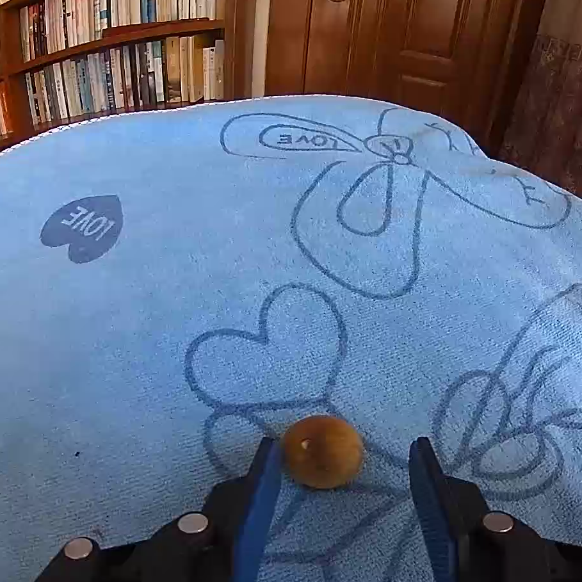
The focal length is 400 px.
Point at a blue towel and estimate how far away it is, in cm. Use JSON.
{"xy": [77, 337], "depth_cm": 15.7}
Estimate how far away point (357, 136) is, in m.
0.33
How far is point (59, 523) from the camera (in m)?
0.11
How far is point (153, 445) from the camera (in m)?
0.13
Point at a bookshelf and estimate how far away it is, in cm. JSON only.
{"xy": [234, 27], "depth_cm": 76.7}
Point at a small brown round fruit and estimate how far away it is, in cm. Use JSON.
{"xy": [323, 449], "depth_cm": 12.4}
